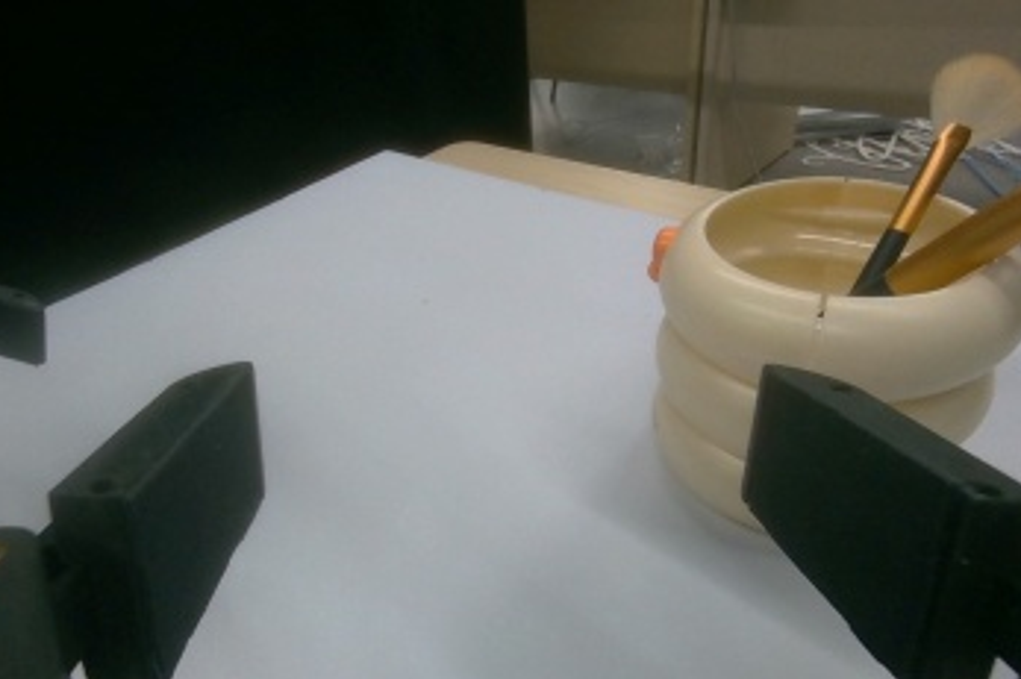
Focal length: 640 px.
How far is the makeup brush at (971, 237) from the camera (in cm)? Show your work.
True size ≈ 1.2 cm
Opposite edges: (963, 223), (988, 263)
Apparent size = sqrt((988 - 963)^2 + (263 - 223)^2) = 47 px
Distance = focal length * true size / apparent size = 640 * 1.2 / 47 = 16.3 cm
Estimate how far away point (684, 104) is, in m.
1.599
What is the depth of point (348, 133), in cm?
138.5
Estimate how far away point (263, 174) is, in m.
1.285
